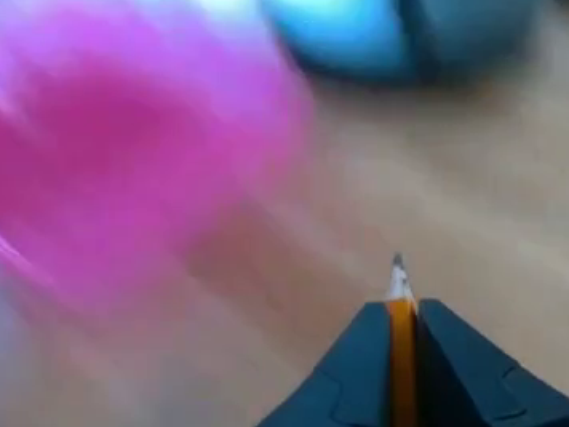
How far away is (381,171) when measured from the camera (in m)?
0.231

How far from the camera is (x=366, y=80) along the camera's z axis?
284mm

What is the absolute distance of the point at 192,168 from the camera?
9.92 inches

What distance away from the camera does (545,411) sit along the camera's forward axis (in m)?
0.057

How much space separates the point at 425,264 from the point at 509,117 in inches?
4.18

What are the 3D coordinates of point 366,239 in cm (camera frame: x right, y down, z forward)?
(3.3, 1.0, 20.2)

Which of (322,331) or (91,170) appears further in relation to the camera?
(91,170)

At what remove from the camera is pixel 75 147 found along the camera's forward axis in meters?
0.277

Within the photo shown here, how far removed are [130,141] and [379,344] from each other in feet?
0.727

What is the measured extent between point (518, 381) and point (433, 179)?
0.165 meters

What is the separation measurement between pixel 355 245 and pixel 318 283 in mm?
23

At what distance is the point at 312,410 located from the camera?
0.062 metres

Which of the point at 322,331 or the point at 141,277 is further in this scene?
the point at 141,277

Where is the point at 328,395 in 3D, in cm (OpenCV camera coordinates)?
(0.6, 2.3, 6.5)

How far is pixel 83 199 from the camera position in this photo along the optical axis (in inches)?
9.72

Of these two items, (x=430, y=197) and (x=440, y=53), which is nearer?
(x=430, y=197)

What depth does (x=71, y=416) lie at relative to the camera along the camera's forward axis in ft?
0.549

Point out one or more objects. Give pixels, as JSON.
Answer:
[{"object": "yellow pencil", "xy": [400, 344]}]
